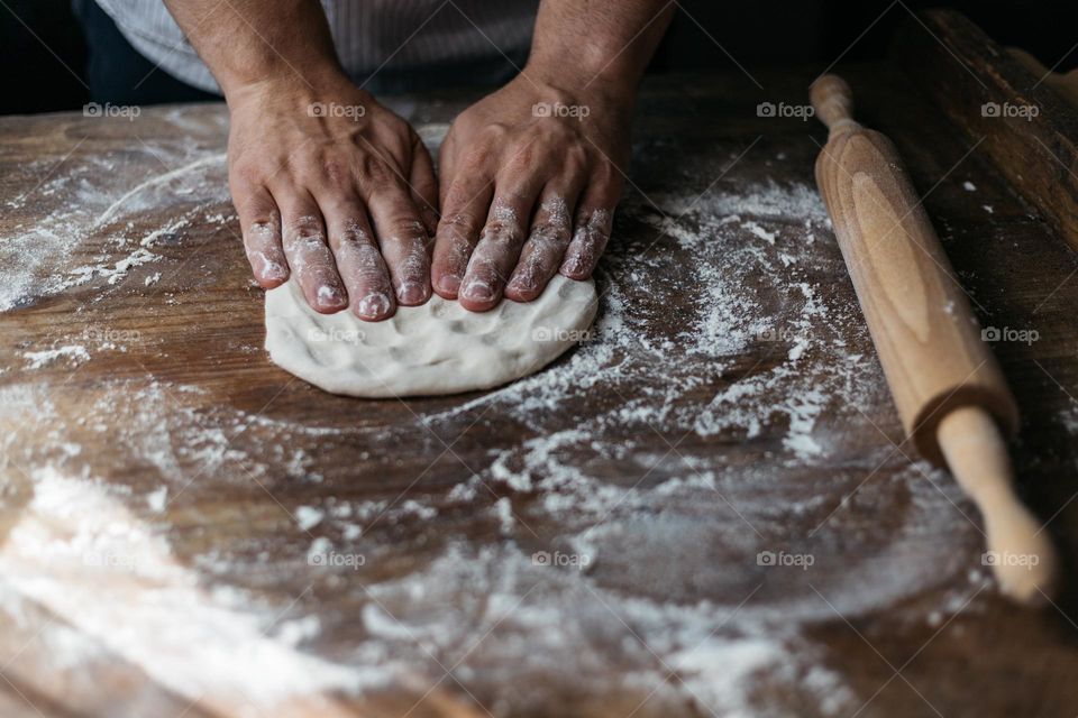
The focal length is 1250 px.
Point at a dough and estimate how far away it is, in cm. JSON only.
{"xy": [426, 342], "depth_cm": 66.4}
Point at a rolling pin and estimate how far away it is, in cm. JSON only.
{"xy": [928, 336], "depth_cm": 61.3}
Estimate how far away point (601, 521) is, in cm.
59.0
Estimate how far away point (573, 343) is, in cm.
67.4
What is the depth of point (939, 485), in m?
0.602
